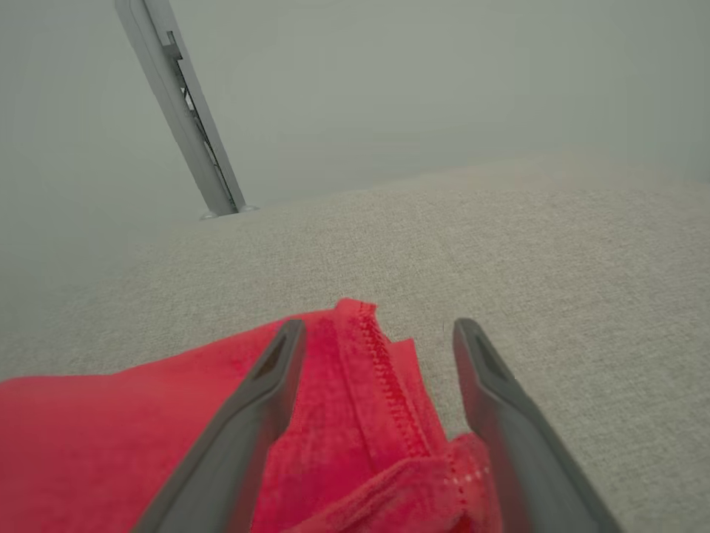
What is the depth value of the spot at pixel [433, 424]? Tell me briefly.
About 124 mm.
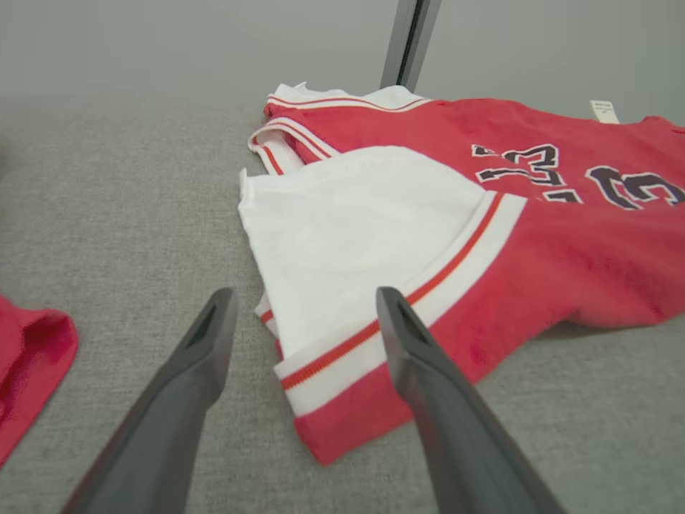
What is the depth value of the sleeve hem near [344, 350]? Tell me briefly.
About 115 mm.
